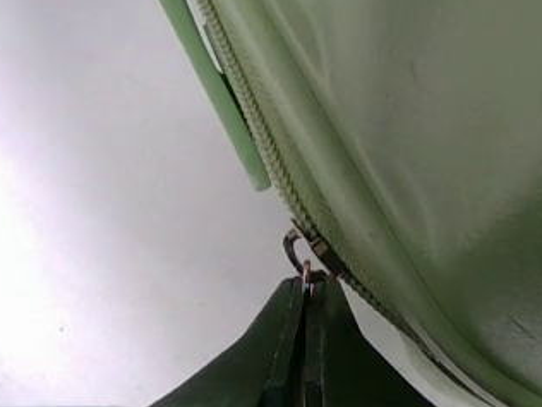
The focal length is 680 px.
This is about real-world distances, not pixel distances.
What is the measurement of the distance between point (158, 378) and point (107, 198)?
74 mm

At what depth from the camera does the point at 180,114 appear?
28.3 cm

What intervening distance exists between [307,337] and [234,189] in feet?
0.53

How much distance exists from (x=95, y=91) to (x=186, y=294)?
0.317 ft

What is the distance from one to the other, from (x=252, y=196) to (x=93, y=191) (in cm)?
6.5

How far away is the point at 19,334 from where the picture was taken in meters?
0.27

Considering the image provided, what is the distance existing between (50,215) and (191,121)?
0.221 ft

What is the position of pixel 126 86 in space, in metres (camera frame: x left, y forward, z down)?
(0.060, 0.290, -0.049)

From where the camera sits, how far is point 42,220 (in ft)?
0.92

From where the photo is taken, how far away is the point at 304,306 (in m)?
0.13

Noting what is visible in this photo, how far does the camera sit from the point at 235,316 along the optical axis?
0.836 ft

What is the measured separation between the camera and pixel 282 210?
263mm

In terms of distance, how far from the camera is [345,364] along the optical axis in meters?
0.10

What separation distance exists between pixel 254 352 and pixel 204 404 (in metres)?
0.02

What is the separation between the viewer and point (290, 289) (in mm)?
138

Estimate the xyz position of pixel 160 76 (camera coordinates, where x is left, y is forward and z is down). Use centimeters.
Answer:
(4.6, 28.9, -5.3)

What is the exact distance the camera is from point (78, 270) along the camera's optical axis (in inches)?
10.64

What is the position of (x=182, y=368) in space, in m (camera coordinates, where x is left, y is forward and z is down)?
(0.032, 0.252, 0.060)
